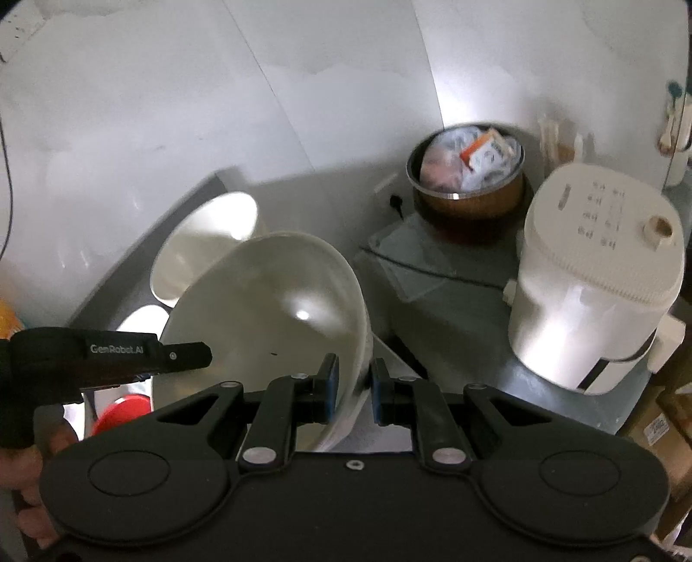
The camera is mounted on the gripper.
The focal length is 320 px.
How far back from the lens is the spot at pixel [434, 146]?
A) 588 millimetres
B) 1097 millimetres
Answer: A)
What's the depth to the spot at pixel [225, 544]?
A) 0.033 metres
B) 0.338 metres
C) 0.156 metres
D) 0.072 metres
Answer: A)
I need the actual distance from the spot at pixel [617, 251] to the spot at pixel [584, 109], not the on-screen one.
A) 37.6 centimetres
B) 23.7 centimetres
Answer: A)
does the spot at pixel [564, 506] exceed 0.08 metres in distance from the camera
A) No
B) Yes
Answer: A)
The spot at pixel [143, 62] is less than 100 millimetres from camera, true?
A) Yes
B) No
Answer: B)
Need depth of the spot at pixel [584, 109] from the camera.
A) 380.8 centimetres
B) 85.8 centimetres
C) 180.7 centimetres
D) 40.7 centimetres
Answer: D)
